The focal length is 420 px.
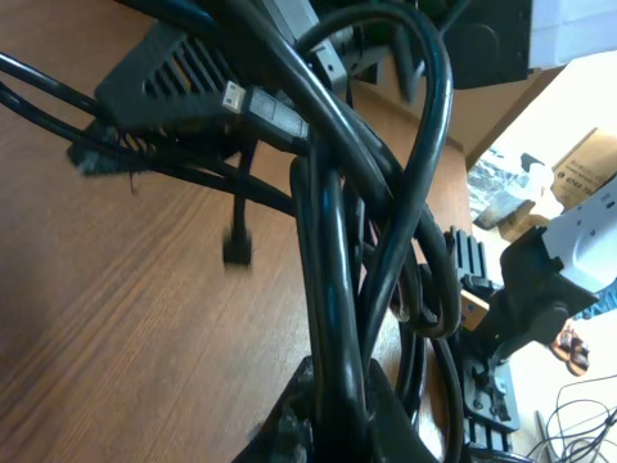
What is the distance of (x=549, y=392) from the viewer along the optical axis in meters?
1.658

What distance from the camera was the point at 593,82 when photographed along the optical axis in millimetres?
1745

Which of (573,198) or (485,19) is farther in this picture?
(573,198)

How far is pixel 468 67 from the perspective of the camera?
24.2cm

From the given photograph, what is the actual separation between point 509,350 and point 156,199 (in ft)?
1.323

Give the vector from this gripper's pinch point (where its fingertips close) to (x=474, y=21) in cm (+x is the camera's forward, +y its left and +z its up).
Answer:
(13.2, -8.5, 15.3)

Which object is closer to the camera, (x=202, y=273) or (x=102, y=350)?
(x=102, y=350)

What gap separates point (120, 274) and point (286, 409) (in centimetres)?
34.2

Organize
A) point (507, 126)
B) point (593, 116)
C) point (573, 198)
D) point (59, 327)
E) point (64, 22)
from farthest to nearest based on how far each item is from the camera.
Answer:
point (573, 198) → point (593, 116) → point (507, 126) → point (64, 22) → point (59, 327)

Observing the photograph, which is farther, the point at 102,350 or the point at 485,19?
the point at 102,350

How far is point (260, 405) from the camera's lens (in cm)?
34.5

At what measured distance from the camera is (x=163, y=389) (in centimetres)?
32.5

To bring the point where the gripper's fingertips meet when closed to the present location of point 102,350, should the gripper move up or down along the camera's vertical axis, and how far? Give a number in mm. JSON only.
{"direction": "down", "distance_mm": 55}

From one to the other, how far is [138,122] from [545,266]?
0.355 metres

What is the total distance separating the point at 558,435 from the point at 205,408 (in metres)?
1.682

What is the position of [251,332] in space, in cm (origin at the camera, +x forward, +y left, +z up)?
(38.7, 5.1, -9.2)

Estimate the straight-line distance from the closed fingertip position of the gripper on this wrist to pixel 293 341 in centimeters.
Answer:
31.2

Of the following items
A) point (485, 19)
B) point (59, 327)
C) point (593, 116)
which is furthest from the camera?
point (593, 116)

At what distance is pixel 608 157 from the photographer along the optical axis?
1.805m

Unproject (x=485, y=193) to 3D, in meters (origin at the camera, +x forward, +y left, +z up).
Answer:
(1.962, -0.863, 0.185)

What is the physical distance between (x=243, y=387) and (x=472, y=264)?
0.363m

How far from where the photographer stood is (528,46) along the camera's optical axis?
23.6cm

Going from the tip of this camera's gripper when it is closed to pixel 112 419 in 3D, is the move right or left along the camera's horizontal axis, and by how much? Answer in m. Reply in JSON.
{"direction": "left", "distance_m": 0.143}

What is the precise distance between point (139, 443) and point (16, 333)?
0.382ft

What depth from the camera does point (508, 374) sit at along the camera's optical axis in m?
0.442

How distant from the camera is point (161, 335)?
1.155 ft

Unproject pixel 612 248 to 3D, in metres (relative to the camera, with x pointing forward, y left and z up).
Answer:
(0.331, -0.260, -0.015)
